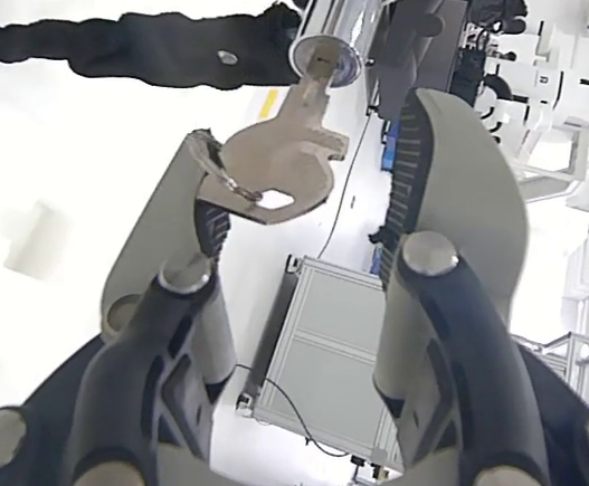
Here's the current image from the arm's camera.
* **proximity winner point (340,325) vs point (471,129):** point (471,129)
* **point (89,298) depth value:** 374 millimetres
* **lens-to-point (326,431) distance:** 3104 millimetres
